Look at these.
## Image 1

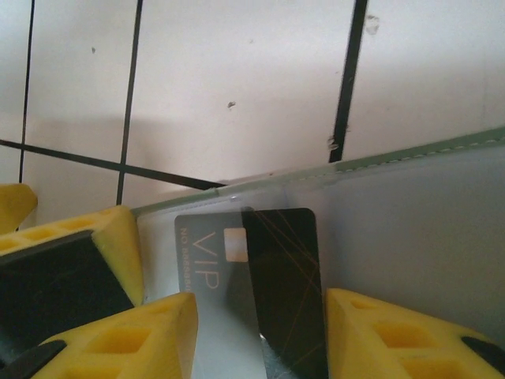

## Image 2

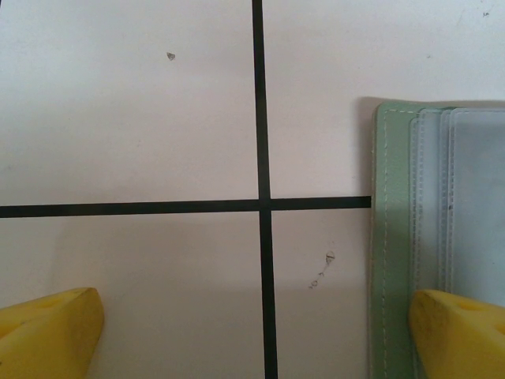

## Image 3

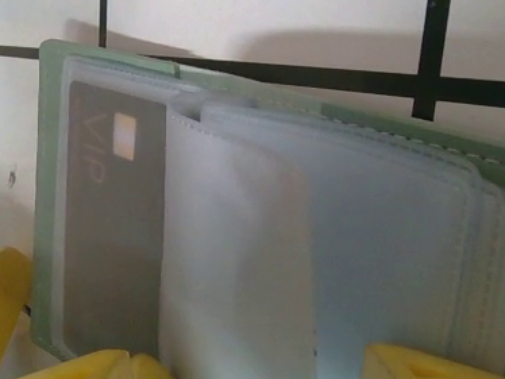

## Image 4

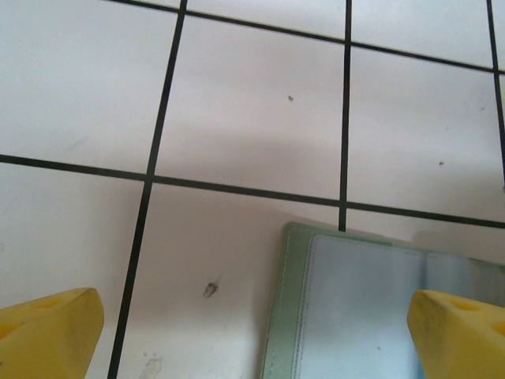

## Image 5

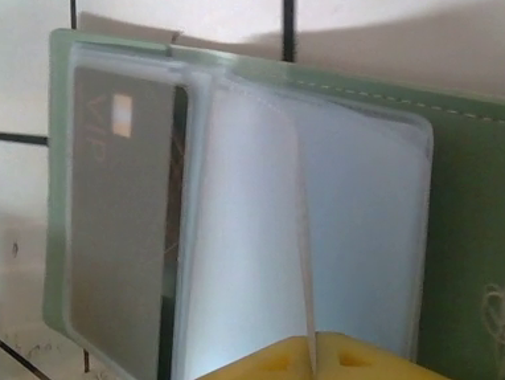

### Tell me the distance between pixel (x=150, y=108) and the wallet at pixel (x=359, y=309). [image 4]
146mm.

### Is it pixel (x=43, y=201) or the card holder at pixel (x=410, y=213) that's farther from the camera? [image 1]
Pixel (x=43, y=201).

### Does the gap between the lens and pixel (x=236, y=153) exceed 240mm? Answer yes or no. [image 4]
No.

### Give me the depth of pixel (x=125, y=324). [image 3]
141mm.

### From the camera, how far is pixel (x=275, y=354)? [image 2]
95mm.

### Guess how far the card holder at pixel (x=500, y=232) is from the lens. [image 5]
81mm.

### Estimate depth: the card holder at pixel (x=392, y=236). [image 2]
101mm.

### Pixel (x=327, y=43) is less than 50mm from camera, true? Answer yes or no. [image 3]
No.

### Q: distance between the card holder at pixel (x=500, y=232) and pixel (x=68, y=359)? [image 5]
181mm.

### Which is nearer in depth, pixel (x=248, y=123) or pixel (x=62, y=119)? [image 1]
Pixel (x=248, y=123).

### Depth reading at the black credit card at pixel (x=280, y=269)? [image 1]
100mm.

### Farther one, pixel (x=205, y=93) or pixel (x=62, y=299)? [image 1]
Pixel (x=205, y=93).

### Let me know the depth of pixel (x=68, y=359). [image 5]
211mm.

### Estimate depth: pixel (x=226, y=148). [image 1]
116mm.

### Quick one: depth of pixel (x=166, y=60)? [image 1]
132mm.

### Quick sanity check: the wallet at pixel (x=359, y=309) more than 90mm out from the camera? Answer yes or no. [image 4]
Yes.

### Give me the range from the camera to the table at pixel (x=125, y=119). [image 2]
109mm.

